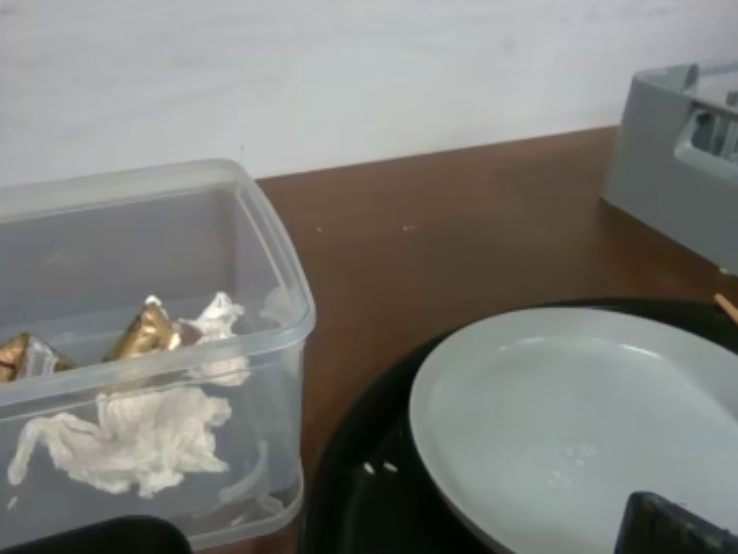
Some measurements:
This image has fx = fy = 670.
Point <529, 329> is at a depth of 394 mm.
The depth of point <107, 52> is 532 mm.
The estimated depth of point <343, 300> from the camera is 456 mm.
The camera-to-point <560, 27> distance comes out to 672 mm.
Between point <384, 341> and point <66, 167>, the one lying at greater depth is point <66, 167>.
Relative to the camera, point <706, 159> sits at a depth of 501 mm.
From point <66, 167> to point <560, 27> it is 484 mm.
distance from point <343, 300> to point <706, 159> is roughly 279 mm
